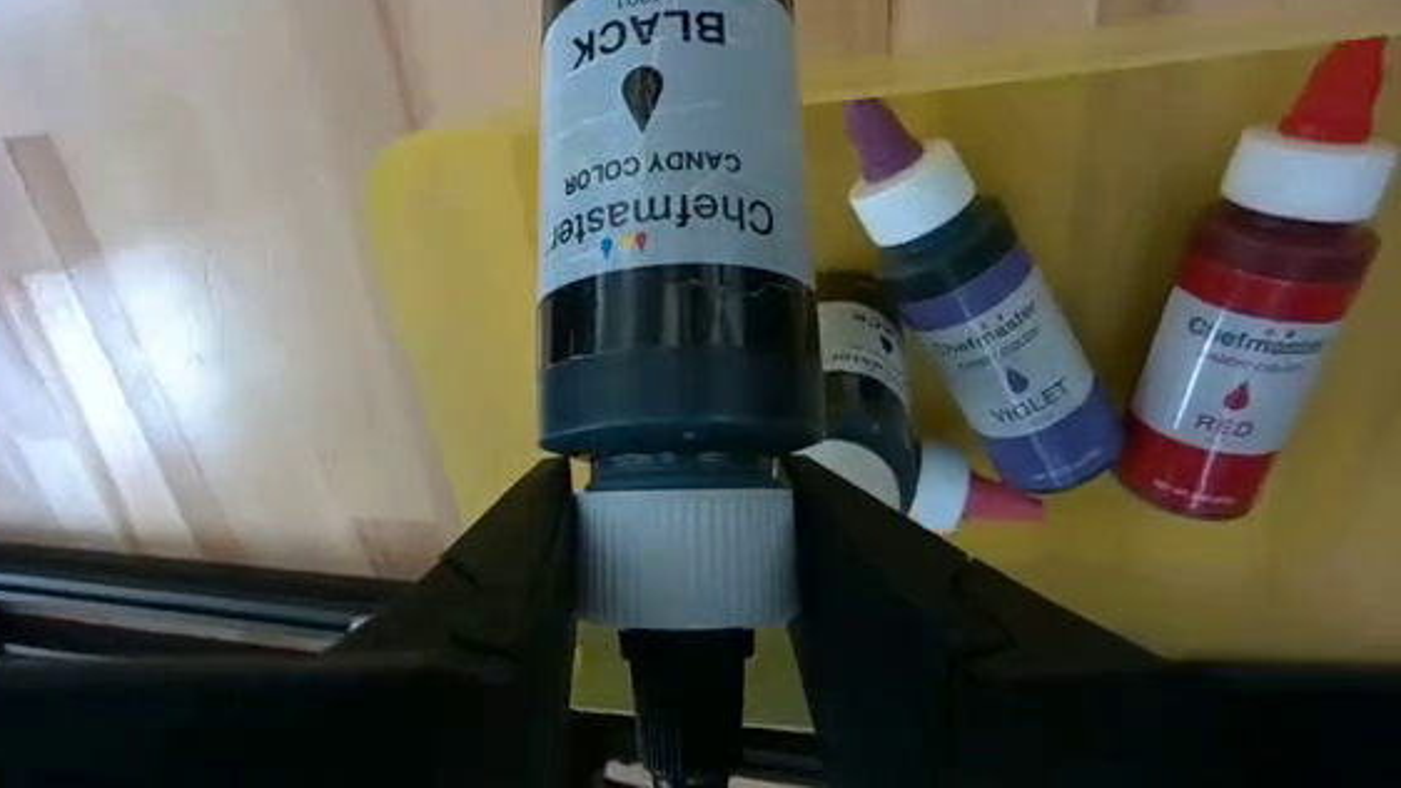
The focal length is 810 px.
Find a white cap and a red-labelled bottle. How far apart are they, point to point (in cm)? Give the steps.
White cap: at (916, 200), depth ~ 18.6 cm
Red-labelled bottle: at (1282, 250), depth ~ 16.9 cm
Offset across the image ~ 7.3 cm
Depth offset = 18.6 - 16.9 = 1.7 cm
Total distance = sqrt(offset across the image**2 + depth offset**2) = sqrt(7.3**2 + 1.7**2) = 7.5 cm
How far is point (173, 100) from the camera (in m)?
0.26
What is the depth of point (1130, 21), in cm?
18.5
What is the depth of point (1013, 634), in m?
0.06
